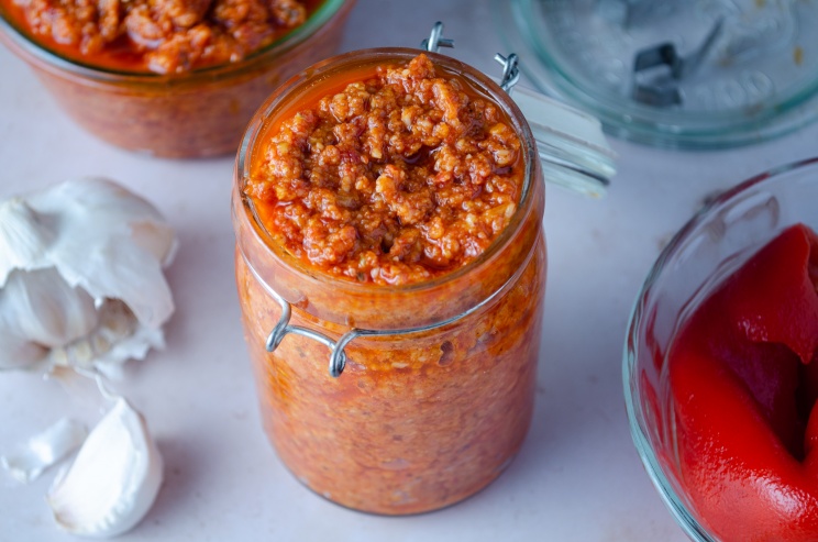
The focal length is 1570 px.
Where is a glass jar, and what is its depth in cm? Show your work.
Position in the image: (395, 342)
Endpoints: (355, 52), (415, 510)
Size in pixels = sqrt((415 - 355)^2 + (510 - 52)^2) = 462 px
Real size ≈ 11.9 cm
Depth = focal length * real size / size in pixels = 1570 * 11.9 / 462 = 40.4 cm
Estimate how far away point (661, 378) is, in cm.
45.2
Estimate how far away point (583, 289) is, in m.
0.505
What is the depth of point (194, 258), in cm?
51.3
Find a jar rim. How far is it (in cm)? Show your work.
Position in the image: (374, 58)
Endpoints: (238, 155), (534, 162)
Size in pixels = sqrt((534 - 238)^2 + (162 - 155)^2) = 296 px
Real size ≈ 7.6 cm
Depth = focal length * real size / size in pixels = 1570 * 7.6 / 296 = 40.3 cm
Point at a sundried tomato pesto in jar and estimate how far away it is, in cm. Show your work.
Position in the image: (398, 271)
Endpoints: (382, 50), (405, 511)
Size in pixels = sqrt((405 - 382)^2 + (511 - 50)^2) = 462 px
Real size ≈ 11.7 cm
Depth = focal length * real size / size in pixels = 1570 * 11.7 / 462 = 39.8 cm
